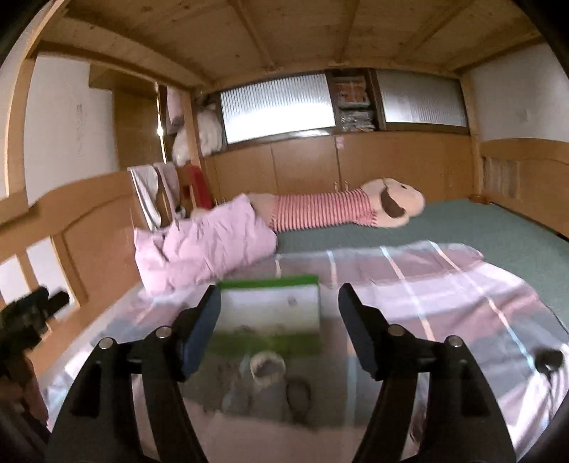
* **far object the long striped plush toy at pixel (338,210) vs the pink pillow at pixel (203,249):** the long striped plush toy
* **the surface at (278,70) z distance from camera:** 103.1 centimeters
* **the surface at (397,337) vs the surface at (245,245) closest:** the surface at (397,337)
* **distance the pink pillow at pixel (203,249) to the long striped plush toy at pixel (338,210):** 66.6 centimeters
* **camera-to-surface at (291,134) distance:** 127.4 centimeters
* **3D distance between the surface at (397,337) and the surface at (291,134):** 136.7 centimeters
* **the surface at (126,273) depth (from camera):** 65.5 centimeters
